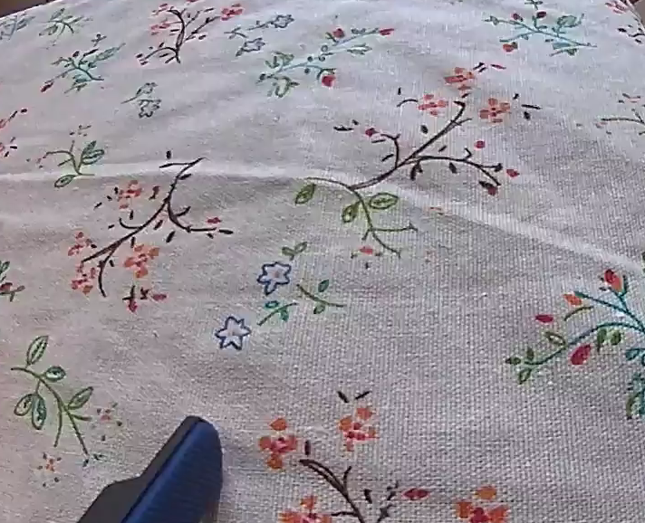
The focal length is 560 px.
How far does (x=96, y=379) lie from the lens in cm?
13.7

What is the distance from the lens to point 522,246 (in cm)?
13.5

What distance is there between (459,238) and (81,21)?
0.790ft

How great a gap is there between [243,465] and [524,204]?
0.10m

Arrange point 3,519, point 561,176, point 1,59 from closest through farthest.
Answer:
point 3,519 < point 561,176 < point 1,59

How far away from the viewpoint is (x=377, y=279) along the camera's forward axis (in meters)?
0.14

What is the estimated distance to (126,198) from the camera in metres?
0.17

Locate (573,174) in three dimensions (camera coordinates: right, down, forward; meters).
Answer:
(0.070, -0.025, 0.145)

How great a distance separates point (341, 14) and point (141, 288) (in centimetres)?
13.6

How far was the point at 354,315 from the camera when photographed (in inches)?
5.25

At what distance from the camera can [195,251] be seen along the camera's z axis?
155 mm

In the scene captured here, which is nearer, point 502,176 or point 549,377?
point 549,377

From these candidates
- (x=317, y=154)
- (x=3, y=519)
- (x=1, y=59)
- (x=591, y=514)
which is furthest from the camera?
(x=1, y=59)

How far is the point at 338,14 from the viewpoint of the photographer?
21.4 cm

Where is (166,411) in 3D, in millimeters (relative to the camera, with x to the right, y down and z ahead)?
(-39, 35, 128)

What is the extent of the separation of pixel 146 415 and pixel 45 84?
17.9cm

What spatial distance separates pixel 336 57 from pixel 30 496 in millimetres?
173

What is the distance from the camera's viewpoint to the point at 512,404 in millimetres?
112

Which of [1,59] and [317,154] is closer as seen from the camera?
[317,154]

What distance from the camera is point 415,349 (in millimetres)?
125

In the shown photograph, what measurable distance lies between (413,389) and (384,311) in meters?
0.02

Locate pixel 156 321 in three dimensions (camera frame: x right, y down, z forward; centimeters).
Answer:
(-4.5, 1.5, 14.4)

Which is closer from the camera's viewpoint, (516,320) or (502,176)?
(516,320)
